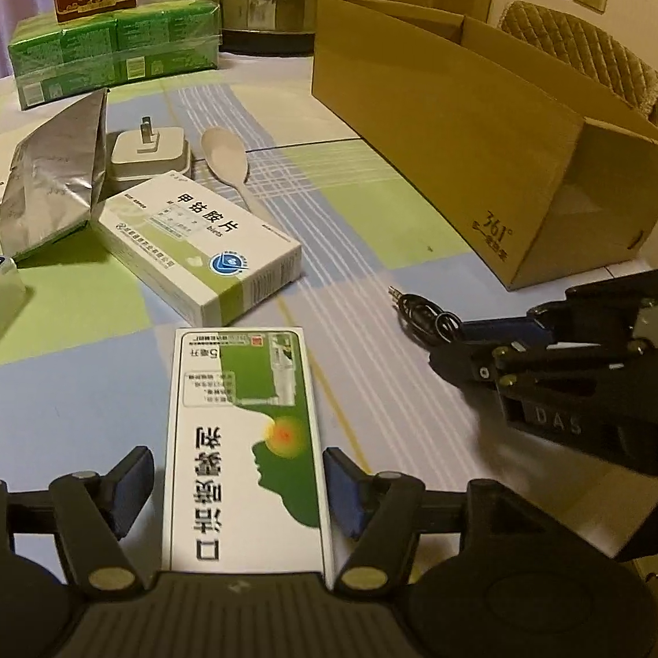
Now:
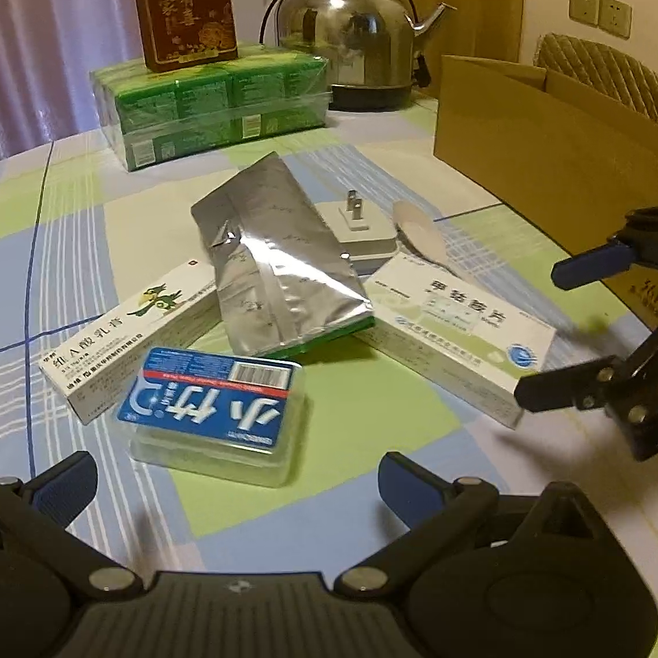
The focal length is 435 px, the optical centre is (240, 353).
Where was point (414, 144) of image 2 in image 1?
[299, 84]
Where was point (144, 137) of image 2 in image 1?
[34, 80]
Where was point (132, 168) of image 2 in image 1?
[24, 107]
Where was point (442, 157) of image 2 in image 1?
[317, 96]
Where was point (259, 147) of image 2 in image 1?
[138, 87]
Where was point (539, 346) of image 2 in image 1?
[261, 256]
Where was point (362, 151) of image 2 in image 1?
[234, 89]
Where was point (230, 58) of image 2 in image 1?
[127, 7]
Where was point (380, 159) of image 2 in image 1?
[247, 96]
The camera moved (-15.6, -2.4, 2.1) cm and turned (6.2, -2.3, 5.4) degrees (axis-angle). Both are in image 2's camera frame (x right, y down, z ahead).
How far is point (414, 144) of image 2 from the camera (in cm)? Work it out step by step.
Match in image 1: (299, 84)
Lens distortion: too large to triangulate
Depth by eye ≈ 46.3 cm
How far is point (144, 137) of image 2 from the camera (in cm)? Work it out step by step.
Match in image 1: (34, 80)
Lens distortion: too large to triangulate
Depth by eye ≈ 42.4 cm
